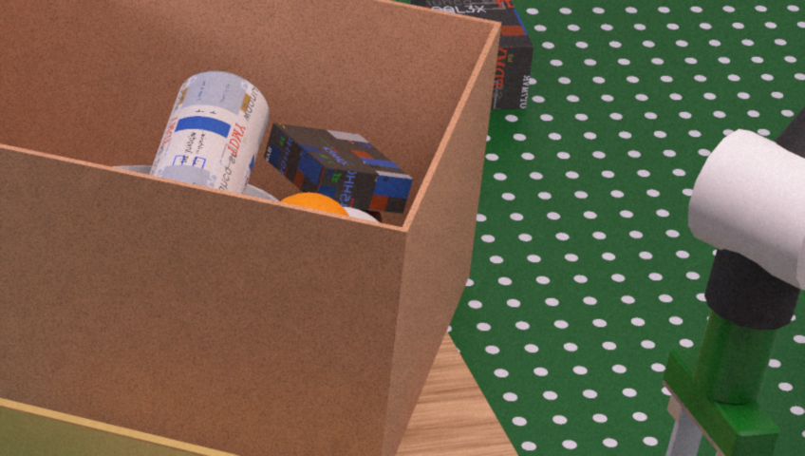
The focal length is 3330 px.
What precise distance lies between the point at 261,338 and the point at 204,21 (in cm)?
32.8

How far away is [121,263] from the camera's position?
7.279ft

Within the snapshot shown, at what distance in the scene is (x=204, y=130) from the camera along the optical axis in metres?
2.290

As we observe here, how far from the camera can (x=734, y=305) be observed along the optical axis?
206.0 centimetres

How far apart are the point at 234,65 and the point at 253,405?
324 millimetres

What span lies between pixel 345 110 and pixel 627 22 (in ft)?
1.608

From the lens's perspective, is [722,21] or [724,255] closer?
[724,255]

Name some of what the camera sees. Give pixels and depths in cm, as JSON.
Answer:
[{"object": "box", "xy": [338, 167], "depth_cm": 234.6}]

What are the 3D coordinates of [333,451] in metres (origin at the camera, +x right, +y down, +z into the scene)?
(-0.047, 0.151, 2.257)

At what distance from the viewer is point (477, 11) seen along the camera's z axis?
2.750 metres

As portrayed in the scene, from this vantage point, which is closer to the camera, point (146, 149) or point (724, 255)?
point (724, 255)

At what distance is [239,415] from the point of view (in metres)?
2.260

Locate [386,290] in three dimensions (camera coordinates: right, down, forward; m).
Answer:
(-0.010, 0.041, 2.181)

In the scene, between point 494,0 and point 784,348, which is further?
point 494,0

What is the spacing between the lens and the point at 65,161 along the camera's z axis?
2187 mm

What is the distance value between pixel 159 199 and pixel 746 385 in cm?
40.4

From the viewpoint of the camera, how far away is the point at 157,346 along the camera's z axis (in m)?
2.246

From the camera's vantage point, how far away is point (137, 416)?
2.281 m
